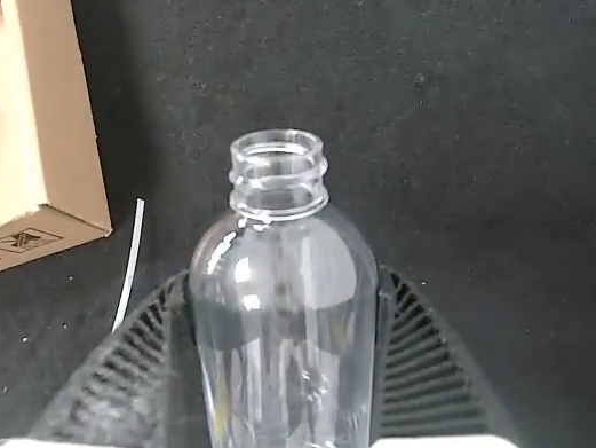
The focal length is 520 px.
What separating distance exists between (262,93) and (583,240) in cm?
14.8

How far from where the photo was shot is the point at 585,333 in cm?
19.6

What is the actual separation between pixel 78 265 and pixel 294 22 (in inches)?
5.98

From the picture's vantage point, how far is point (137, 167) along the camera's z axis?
24.4 cm

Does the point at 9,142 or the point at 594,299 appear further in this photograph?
the point at 9,142

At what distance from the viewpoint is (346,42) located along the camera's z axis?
24.0cm

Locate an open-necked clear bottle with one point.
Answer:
(284, 299)

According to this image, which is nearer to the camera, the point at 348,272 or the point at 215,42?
the point at 348,272

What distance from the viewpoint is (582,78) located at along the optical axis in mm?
218

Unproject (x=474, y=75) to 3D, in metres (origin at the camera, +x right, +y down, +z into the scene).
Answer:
(0.076, -0.064, 0.226)

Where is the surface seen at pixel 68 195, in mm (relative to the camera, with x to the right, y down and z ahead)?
(-91, -11, 204)

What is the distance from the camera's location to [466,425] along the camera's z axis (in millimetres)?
86

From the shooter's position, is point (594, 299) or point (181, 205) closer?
point (594, 299)

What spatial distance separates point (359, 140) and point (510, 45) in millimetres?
76

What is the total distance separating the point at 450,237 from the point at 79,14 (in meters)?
0.219

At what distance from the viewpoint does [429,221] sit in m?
0.215

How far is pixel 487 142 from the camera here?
0.218m

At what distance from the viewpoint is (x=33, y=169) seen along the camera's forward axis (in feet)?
0.623
